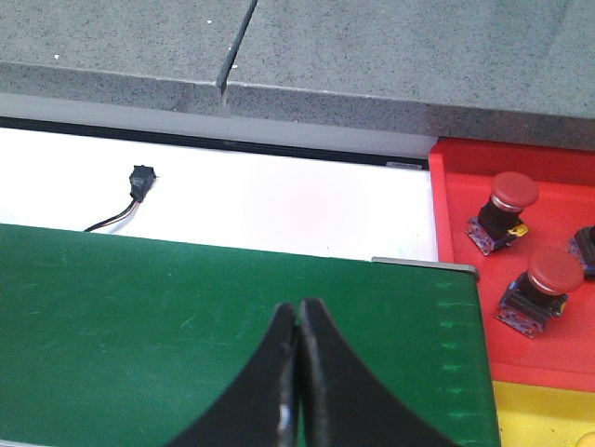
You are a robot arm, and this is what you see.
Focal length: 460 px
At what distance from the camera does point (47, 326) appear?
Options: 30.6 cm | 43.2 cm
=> 30.6 cm
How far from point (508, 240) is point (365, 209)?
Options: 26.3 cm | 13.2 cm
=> 13.2 cm
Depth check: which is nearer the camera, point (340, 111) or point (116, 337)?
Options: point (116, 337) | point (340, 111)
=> point (116, 337)
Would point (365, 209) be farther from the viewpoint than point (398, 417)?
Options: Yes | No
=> Yes
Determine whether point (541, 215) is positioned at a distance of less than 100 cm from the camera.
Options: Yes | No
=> Yes
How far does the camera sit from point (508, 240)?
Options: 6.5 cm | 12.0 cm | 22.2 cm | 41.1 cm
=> 41.1 cm
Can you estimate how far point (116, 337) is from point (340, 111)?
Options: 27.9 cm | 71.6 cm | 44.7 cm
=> 27.9 cm
